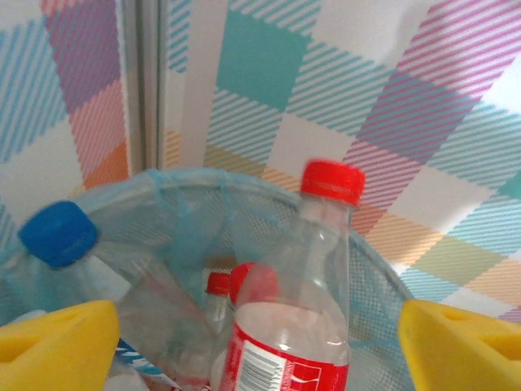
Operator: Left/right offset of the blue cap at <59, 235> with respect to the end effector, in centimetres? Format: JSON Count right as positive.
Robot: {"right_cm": -9.8}
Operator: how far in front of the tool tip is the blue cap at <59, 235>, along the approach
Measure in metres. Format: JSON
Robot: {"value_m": 0.065}
